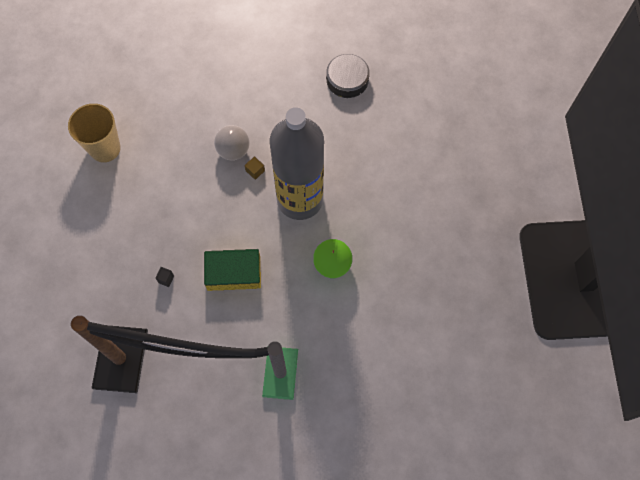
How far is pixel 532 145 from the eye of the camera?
150.0cm

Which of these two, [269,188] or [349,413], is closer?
[349,413]

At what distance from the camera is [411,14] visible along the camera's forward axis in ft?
5.265

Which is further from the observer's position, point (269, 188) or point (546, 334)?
point (269, 188)

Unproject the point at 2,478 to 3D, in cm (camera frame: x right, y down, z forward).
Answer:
(-52.6, 39.5, 128.1)

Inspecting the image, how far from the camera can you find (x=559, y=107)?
152.9 centimetres

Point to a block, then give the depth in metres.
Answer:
(164, 276), 1.370 metres

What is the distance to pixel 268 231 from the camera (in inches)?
56.52

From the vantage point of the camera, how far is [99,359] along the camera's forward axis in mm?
1336

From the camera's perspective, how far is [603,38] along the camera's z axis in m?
1.586

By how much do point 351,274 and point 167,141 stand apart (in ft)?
1.459

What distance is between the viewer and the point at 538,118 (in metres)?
1.520

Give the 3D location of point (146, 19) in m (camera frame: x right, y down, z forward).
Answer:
(-0.359, -0.456, 1.599)

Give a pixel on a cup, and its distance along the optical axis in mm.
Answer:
(95, 129), 1477 mm

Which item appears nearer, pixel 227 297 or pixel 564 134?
pixel 227 297

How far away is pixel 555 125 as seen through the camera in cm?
151.5

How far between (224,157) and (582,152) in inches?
25.19

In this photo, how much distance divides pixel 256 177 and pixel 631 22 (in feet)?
2.297

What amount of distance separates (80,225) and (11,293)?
0.172 m
